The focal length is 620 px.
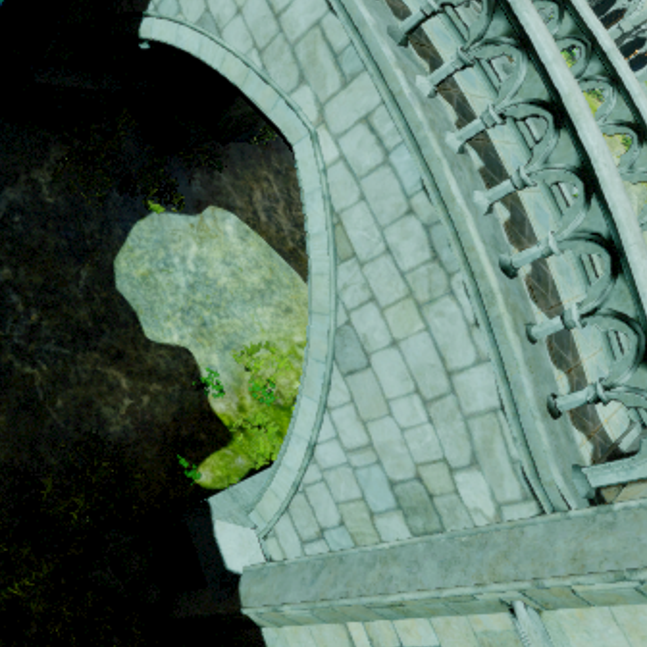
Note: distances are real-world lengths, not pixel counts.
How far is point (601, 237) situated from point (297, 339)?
27.2 ft

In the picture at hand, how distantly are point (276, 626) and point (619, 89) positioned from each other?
26.7 feet

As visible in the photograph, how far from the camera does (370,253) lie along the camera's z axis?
6.94 metres

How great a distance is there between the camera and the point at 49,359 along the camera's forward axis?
388 inches

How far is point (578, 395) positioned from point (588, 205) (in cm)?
173

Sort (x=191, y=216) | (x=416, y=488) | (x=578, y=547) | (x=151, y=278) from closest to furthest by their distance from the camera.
(x=578, y=547), (x=416, y=488), (x=151, y=278), (x=191, y=216)

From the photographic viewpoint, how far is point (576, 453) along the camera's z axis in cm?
652

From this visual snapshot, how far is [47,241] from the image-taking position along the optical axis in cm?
1022

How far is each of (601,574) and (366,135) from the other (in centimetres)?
446

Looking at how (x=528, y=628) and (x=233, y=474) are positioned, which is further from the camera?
(x=233, y=474)

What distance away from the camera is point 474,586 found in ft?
20.0

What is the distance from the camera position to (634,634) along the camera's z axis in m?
5.84

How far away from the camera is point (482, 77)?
892 centimetres

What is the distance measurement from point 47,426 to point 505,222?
7.25 metres

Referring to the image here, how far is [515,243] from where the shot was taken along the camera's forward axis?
750cm

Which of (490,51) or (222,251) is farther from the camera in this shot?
(222,251)

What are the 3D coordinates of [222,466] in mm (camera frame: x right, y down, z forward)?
(-1800, 2412, 10782)

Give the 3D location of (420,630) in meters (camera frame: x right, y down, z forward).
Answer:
(0.94, 3.16, 7.12)

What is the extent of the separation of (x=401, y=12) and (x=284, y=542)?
23.5ft

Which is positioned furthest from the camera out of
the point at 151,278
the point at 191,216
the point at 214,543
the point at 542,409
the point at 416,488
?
the point at 191,216

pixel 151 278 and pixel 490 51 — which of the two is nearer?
pixel 490 51

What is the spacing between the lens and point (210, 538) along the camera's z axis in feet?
28.0

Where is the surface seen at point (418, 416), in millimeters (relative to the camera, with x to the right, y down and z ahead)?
(952, 947, 6960)
